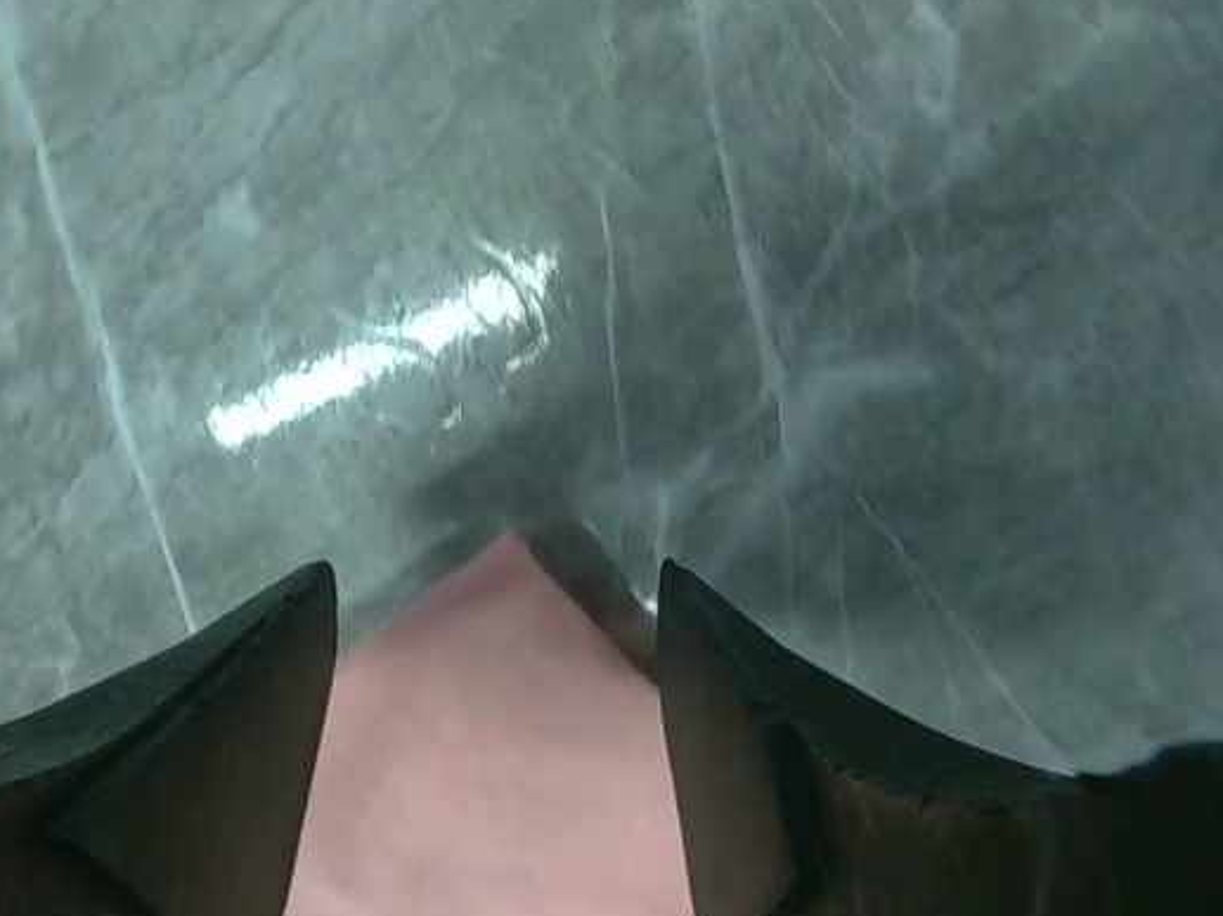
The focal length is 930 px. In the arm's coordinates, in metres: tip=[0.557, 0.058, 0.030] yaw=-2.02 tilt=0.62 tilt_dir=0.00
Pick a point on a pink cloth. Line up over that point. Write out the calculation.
Pink cloth: pixel (488, 893)
Where the gripper would land: (510, 566)
Offset right in the image ≈ -0.006 m
Offset up in the image ≈ -0.074 m
Image right, in the arm's axes = (cos(yaw), sin(yaw)) = (cos(-2.02), sin(-2.02)) = (-0.434, -0.901)
Image up, in the arm's axes = (-sin(yaw), cos(yaw)) = (0.901, -0.434)
Move = offset right · image right + offset up · image up = -0.006 · (-0.434, -0.901) + (-0.074) · (0.901, -0.434) = (-0.064, 0.038) m
Goal = tip + move = (0.557, 0.058) + (-0.064, 0.038) = (0.493, 0.096) m
Length of the move = √((-0.064)² + 0.038²) = 0.074 m
Lined up to begin with (within 0.02 m)? 0.074 ≥ 0.02, so no
